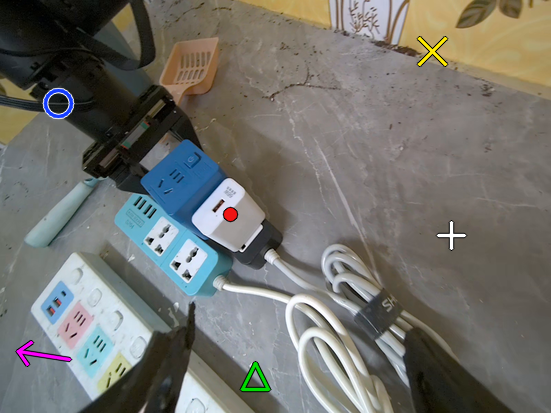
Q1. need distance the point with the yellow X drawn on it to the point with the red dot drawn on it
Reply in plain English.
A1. Going straight from the point with the yellow X drawn on it to the point with the red dot drawn on it covers 35.4 cm.

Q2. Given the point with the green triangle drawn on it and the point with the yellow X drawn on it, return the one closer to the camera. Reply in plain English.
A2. From the camera's viewpoint, the closer of the point with the green triangle drawn on it and the point with the yellow X drawn on it is the point with the green triangle drawn on it.

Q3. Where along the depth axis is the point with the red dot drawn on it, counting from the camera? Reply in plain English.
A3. From the viewpoint of this photo, the point with the red dot drawn on it is 19.9 cm away.

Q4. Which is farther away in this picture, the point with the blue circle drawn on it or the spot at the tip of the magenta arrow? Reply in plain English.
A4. Comparing how far the point with the blue circle drawn on it and the spot at the tip of the magenta arrow are from the camera, the farther is the spot at the tip of the magenta arrow.

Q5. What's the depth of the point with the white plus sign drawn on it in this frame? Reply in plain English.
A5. The distance from the camera to the point with the white plus sign drawn on it is 22.1 cm.

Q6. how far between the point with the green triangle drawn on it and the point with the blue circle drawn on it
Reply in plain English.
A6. Taking depth into account, the point with the green triangle drawn on it and the point with the blue circle drawn on it are 27.5 cm apart.

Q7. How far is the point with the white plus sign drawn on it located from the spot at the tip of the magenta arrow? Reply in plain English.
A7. The distance from the point with the white plus sign drawn on it to the spot at the tip of the magenta arrow is 52.7 cm.

